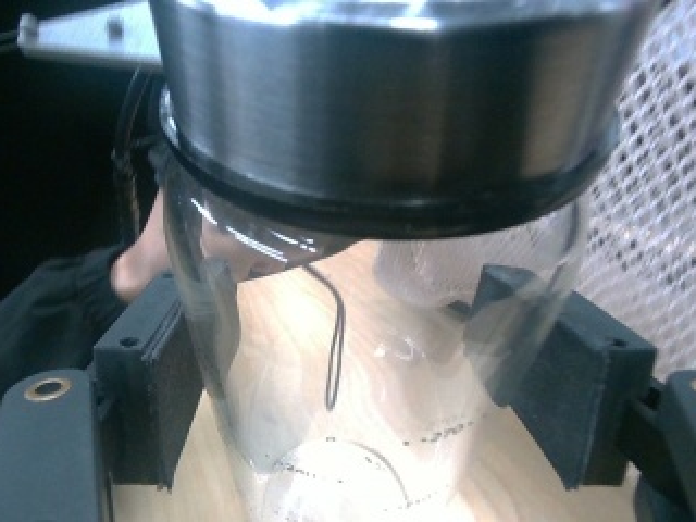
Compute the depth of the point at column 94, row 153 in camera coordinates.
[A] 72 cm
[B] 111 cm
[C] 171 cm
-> [B]
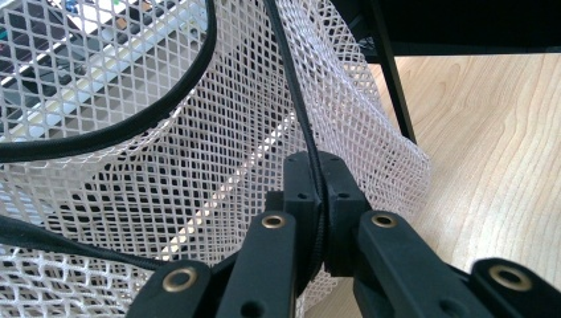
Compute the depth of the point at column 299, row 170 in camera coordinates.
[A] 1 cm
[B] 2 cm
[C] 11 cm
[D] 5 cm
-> [C]
